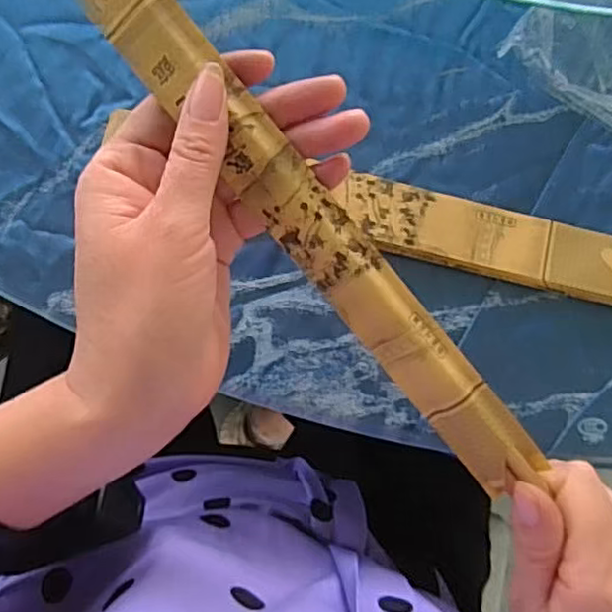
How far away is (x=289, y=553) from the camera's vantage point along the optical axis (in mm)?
339

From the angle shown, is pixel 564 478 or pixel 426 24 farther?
pixel 426 24

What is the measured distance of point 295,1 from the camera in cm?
32.5

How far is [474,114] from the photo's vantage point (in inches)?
13.21

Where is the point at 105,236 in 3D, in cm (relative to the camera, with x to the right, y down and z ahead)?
(-6.8, -2.4, 21.7)

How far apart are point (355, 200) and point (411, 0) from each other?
116mm

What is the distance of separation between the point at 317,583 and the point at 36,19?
301mm

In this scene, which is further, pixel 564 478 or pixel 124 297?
pixel 564 478

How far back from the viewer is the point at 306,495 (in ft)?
1.42

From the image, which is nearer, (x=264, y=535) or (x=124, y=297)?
(x=124, y=297)

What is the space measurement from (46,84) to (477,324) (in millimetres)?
239

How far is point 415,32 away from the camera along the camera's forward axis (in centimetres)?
33.4

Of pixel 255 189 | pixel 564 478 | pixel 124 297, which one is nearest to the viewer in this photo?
pixel 124 297

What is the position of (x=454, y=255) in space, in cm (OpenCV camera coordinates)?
(7.2, -2.5, 31.8)

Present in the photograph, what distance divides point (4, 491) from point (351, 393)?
15.4cm

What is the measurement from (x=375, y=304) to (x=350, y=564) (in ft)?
0.52

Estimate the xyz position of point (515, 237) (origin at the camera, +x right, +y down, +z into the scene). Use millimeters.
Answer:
(103, -34, 323)

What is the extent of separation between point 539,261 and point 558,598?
0.15 meters

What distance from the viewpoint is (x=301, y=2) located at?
1.069 feet

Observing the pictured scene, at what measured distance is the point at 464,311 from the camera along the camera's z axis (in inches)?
12.83

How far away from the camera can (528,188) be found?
33.6cm

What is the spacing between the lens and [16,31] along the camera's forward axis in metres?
0.30

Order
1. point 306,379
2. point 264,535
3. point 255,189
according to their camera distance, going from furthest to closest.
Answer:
point 264,535 → point 306,379 → point 255,189
